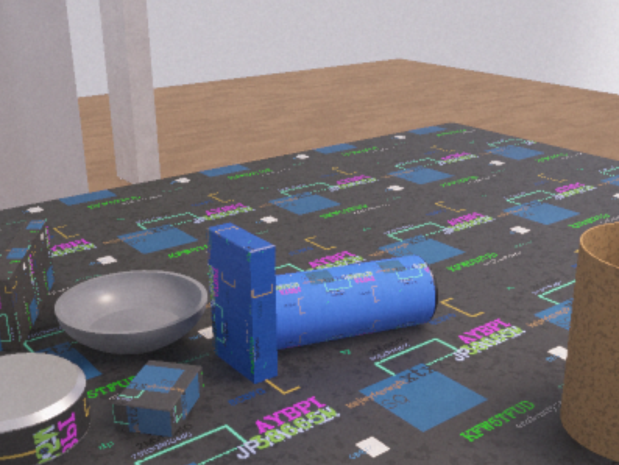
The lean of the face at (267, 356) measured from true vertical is 0°.
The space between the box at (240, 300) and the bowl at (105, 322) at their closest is 0.014 meters.
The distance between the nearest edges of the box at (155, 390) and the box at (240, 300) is 0.031 meters.
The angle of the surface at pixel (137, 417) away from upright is 0°.
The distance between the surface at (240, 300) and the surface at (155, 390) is 0.080 meters.
